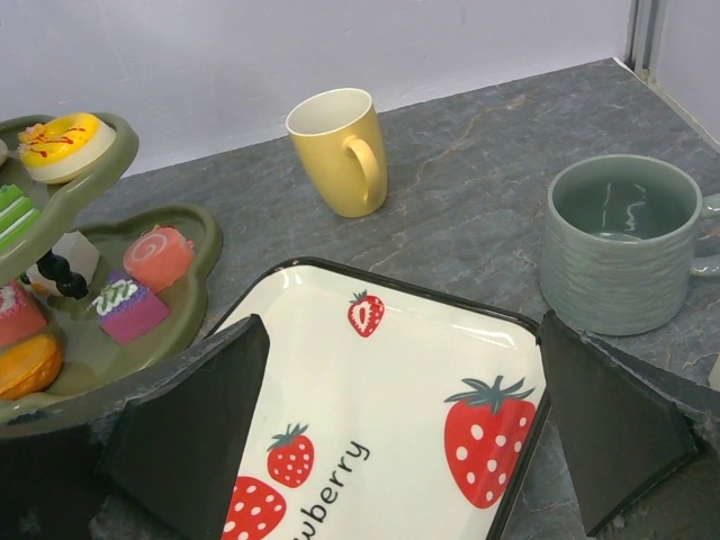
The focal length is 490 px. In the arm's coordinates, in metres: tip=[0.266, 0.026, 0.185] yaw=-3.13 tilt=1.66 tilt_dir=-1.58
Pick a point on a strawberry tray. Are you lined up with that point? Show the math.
Strawberry tray: at (428, 321)
Where the gripper would land if lowered straight down: (468, 515)
Gap right in the image ≈ -0.018 m
Gap up in the image ≈ 0.140 m
Image right, in the arm's axes = (cos(yaw), sin(yaw)) = (cos(-3.13), sin(-3.13)) = (-1.000, -0.012)
Image up, in the arm's axes = (-sin(yaw), cos(yaw)) = (0.012, -1.000)
Move = gap right × image right + gap up × image up = -0.018 × (-1.000, -0.012) + 0.140 × (0.012, -1.000) = (0.020, -0.140) m
Goal = tip + move = (0.266, 0.026) + (0.020, -0.140) = (0.286, -0.114) m
Length of the move = √(0.020² + (-0.140)²) = 0.141 m
Lined up (within 0.02 m)? 0.141 ≥ 0.02, so no
